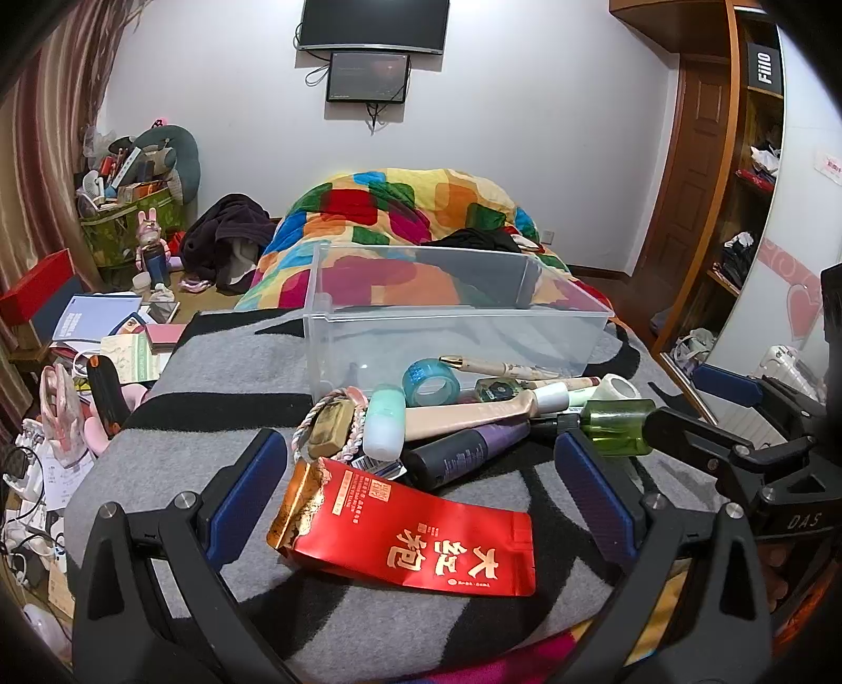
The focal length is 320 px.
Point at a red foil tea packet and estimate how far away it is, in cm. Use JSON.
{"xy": [404, 531], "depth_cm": 13.8}
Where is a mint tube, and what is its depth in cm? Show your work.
Location: (387, 420)
Opposite edges: (364, 422), (405, 426)
Span in the image = sqrt((405 - 364)**2 + (426 - 422)**2) = 41 px
True span ~ 2.4 cm
Distance from the camera = focal length * true span / span in the image = 320 * 2.4 / 41 = 18.7 cm
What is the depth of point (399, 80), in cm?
123.4
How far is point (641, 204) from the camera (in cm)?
190.2
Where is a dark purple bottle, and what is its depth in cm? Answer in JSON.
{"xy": [464, 455], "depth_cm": 17.5}
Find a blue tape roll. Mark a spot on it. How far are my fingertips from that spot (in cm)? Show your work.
Where the fingertips would meet: at (421, 423), depth ~ 13.1 cm
Blue tape roll: at (429, 381), depth ~ 22.1 cm
Ahead = object depth - fingertip depth = 22.1 - 13.1 = 9.0 cm
Right of the fingertips ~ 0.6 cm
Down from the fingertips ~ -0.6 cm
Straight-line distance = sqrt(ahead**2 + right**2 + down**2) = sqrt(9.0**2 + 0.6**2 + (-0.6)**2) = 9.0 cm
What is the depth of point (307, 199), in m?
0.82
